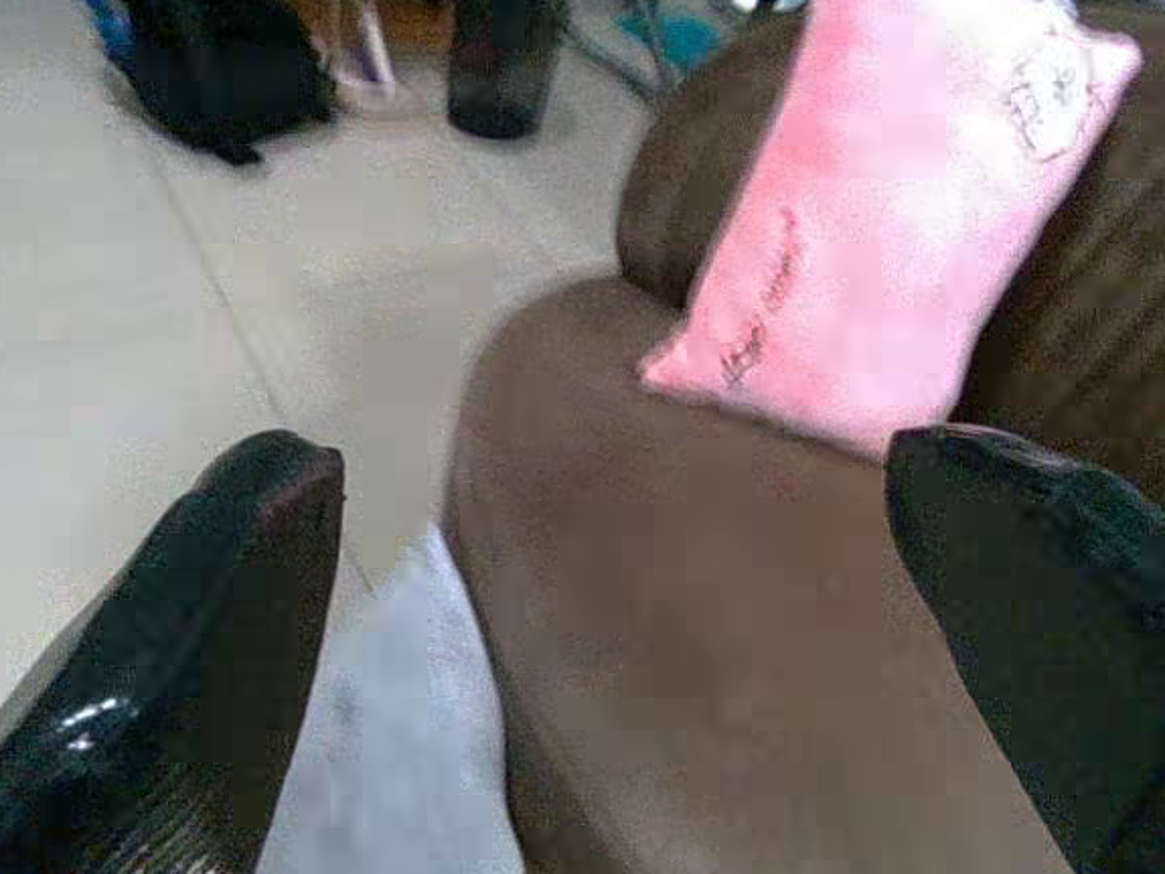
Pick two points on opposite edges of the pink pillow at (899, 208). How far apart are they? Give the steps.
True size: about 22.1 cm
Endpoints: (761, 148), (1019, 261)
Apparent size = sqrt((1019 - 761)^2 + (261 - 148)^2) = 282 px
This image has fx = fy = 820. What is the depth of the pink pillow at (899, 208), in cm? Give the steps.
Distance from the camera = focal length * true size / apparent size = 820 * 22.1 / 282 = 64.3 cm
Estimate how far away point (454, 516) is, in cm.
64.0
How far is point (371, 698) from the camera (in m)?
0.521
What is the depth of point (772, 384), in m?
0.652
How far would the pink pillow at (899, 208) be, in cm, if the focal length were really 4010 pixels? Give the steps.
Distance from the camera = focal length * true size / apparent size = 4010 * 22.1 / 282 = 314.3 cm
